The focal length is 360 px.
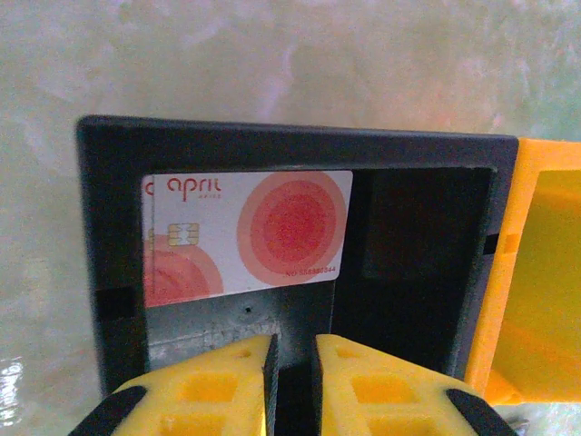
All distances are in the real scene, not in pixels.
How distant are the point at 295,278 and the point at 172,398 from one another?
4.18 inches

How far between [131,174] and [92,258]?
17 mm

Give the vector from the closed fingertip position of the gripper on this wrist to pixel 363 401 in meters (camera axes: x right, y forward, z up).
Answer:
(0.012, -0.034, -0.002)

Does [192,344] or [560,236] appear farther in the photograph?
[560,236]

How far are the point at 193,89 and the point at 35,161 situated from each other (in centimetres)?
6.1

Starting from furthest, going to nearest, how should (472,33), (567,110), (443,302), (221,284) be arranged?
(567,110), (472,33), (221,284), (443,302)

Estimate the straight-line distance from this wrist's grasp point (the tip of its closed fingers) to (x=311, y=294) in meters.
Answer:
0.09

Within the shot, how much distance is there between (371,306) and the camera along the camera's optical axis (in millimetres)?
163

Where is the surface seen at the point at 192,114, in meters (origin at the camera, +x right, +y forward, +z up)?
(-0.039, 0.140, 0.040)

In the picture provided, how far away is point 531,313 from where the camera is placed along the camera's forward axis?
219 mm

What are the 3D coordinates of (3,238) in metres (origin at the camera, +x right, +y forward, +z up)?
(-0.100, 0.123, -0.007)

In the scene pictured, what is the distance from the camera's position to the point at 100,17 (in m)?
0.12

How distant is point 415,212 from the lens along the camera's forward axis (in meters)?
0.14

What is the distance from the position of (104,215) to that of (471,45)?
0.21m

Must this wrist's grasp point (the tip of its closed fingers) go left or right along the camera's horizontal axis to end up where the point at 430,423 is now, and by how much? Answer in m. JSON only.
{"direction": "right", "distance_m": 0.021}

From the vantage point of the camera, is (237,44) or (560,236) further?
(560,236)

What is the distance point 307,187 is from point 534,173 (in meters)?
0.08

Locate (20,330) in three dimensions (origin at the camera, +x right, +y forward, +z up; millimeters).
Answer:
(-102, 134, -43)

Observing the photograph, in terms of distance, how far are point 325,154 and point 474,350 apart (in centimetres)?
10.0

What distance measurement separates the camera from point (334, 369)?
0.07 metres

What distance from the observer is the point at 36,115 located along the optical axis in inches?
4.66

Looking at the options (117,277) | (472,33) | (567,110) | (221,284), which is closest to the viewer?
(117,277)

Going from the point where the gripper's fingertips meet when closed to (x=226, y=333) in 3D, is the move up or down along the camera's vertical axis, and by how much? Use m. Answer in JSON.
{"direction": "down", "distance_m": 0.025}

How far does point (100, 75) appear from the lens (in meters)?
0.12

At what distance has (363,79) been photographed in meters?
0.17

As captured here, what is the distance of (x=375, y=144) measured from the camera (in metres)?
0.09

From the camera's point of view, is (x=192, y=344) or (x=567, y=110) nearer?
(x=192, y=344)
